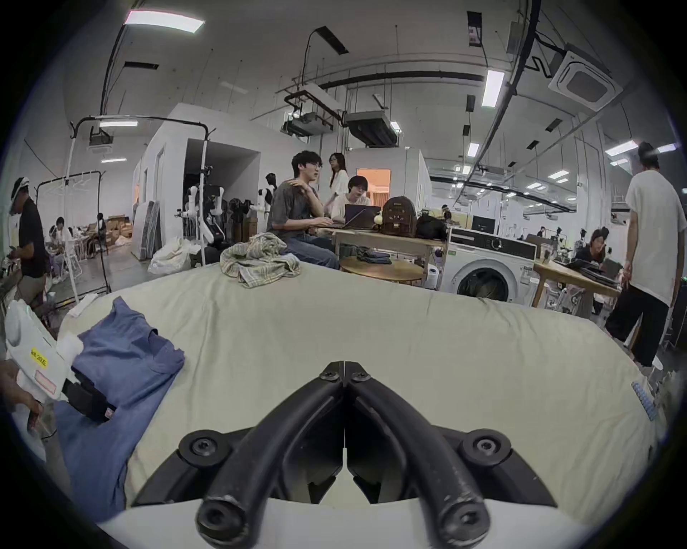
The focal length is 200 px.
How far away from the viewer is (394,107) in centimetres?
518.5

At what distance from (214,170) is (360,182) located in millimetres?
5308

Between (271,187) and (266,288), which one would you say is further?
(271,187)

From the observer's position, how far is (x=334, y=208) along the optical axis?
215.0 centimetres

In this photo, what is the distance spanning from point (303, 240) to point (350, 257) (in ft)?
1.760

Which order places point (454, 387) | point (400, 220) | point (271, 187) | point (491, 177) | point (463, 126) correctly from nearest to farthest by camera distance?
point (454, 387), point (400, 220), point (271, 187), point (463, 126), point (491, 177)

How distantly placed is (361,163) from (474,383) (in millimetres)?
6742

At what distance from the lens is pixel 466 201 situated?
640.2 centimetres

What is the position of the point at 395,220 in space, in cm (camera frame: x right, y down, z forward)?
(33.7, -35.0, 125.3)

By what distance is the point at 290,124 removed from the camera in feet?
14.865

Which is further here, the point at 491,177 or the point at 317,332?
the point at 491,177

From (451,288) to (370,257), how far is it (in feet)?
2.947

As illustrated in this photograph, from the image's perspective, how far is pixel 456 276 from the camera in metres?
1.121

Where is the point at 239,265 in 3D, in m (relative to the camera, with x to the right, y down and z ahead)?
(-0.443, -0.041, 0.796)

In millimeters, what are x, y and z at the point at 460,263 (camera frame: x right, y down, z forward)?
(699, -68, 1086)

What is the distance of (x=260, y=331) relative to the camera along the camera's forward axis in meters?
0.428

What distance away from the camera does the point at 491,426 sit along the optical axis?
0.199 meters

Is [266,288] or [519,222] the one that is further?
[519,222]

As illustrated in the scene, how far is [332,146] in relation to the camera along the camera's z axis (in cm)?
536.9

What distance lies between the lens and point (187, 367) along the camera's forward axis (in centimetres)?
27.4

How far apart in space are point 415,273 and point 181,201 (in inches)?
153.75

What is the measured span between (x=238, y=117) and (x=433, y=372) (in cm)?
540.8

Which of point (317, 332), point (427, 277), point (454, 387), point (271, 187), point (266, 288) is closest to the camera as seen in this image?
point (454, 387)
